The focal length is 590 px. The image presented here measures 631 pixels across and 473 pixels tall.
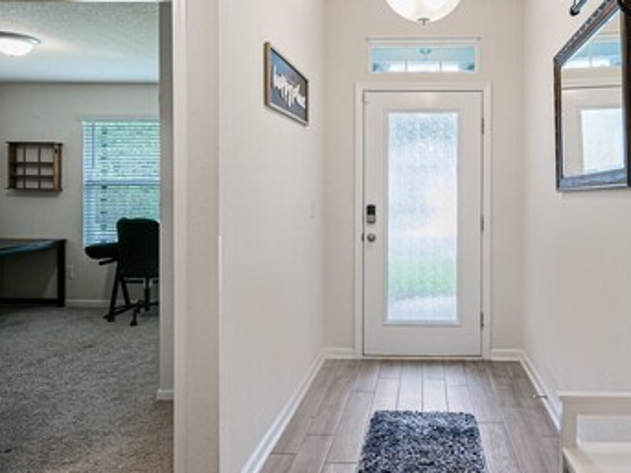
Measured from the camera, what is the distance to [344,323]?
4258 mm

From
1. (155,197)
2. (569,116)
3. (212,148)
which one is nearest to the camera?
(212,148)

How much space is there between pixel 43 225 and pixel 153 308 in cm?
172

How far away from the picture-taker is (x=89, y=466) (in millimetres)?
2845

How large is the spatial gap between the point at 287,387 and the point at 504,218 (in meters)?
1.88

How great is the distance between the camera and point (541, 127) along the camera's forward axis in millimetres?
3245

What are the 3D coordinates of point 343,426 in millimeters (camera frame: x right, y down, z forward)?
(155, 957, 3056)

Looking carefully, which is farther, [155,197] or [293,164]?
[155,197]

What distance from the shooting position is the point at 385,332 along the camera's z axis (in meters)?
4.20

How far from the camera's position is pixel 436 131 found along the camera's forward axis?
403 cm

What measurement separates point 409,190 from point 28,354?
315 centimetres

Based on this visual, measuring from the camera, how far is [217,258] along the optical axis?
2151 mm

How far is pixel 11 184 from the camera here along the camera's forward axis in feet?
23.3

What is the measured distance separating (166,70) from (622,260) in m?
2.78

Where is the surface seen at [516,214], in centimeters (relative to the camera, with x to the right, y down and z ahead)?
(141, -15, 394)

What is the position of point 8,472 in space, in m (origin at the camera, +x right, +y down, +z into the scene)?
(-1.29, 1.00, 2.83)

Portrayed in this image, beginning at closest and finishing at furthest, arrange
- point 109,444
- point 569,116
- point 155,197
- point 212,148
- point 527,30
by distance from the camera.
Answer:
point 212,148
point 569,116
point 109,444
point 527,30
point 155,197

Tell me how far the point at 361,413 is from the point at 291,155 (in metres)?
1.44

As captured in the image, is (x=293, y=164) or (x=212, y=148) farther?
(x=293, y=164)

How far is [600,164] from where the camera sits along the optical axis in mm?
2094

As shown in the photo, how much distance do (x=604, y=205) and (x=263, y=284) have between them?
1502 mm

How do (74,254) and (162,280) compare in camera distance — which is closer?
(162,280)

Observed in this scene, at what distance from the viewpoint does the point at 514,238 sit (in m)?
3.95
